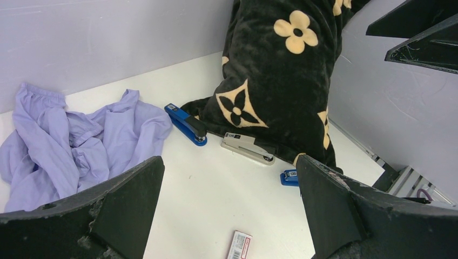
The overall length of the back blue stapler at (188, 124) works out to 15 centimeters.
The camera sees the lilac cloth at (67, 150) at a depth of 46 centimeters.
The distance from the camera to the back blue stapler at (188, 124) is 60 centimeters.
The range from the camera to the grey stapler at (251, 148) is 61 centimeters.
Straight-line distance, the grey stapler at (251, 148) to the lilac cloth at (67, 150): 41 centimeters.
